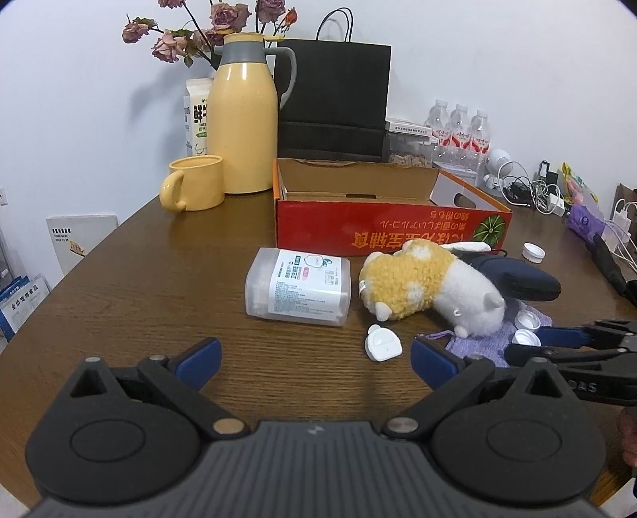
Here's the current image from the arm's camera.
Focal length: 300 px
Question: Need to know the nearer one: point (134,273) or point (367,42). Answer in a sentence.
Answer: Point (134,273) is closer.

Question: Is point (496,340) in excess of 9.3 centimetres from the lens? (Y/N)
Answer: Y

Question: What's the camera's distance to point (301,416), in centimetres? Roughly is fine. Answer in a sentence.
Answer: It's about 17 centimetres away.

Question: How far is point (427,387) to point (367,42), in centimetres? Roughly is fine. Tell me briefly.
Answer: About 75 centimetres, straight-line.

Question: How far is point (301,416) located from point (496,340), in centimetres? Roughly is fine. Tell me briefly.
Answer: ~18 centimetres

